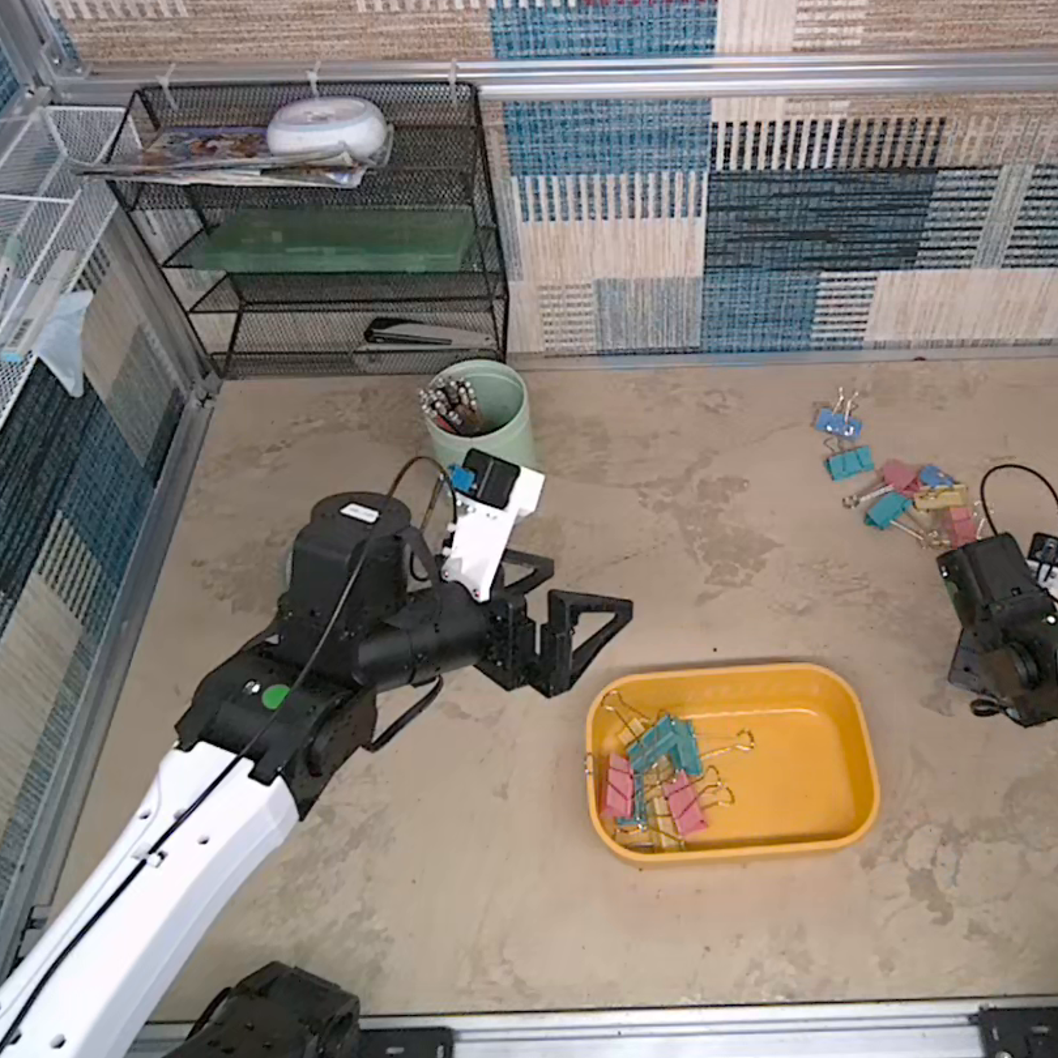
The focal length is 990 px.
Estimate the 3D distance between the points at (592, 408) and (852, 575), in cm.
36.7
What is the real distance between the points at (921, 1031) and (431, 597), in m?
0.528
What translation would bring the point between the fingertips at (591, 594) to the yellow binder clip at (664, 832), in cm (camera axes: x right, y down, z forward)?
5.7, 22.1, 12.3
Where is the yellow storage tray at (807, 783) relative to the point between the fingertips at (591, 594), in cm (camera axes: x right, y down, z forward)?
18.7, 19.3, 16.7
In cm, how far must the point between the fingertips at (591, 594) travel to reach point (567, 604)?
10.1
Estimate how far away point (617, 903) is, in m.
0.837
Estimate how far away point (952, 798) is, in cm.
89.1
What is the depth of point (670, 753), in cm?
88.6
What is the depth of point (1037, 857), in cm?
85.6
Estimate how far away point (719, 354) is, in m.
1.272
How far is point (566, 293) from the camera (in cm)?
118.8
